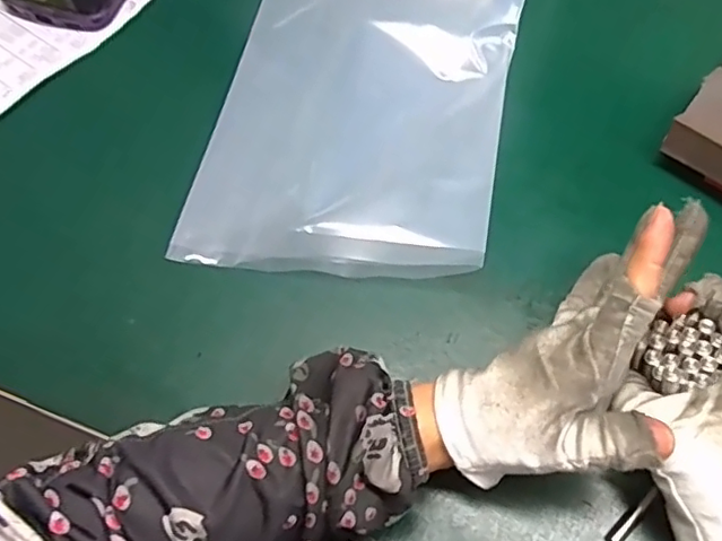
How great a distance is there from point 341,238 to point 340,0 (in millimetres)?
198

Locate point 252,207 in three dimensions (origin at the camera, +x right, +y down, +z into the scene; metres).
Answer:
(-0.060, -0.037, 0.403)

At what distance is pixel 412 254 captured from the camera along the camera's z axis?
0.356 meters

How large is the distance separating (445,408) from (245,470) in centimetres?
8.6

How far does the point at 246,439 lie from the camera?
28.1 centimetres

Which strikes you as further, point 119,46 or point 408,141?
point 119,46

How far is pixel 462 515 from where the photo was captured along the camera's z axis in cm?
31.2

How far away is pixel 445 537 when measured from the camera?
12.14 inches

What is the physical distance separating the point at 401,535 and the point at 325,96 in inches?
10.48

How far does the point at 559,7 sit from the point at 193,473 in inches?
15.49

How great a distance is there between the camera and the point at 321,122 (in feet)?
1.367

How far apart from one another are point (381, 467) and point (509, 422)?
0.186 feet

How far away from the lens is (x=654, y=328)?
28.1 centimetres

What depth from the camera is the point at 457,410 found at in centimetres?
28.0

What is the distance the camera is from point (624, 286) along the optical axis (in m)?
0.258

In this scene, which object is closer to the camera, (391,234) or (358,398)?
(358,398)

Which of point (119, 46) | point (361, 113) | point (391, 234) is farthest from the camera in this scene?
point (119, 46)

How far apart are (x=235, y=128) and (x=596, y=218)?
0.236 m

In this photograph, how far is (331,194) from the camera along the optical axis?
1.258ft

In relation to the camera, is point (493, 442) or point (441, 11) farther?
point (441, 11)

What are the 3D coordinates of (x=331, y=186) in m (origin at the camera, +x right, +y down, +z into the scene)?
(-0.014, -0.048, 0.387)

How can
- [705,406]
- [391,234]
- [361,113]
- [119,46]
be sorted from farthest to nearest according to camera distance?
[119,46] → [361,113] → [391,234] → [705,406]

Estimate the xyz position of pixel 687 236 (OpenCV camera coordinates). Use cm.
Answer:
(14.8, -1.5, 27.1)
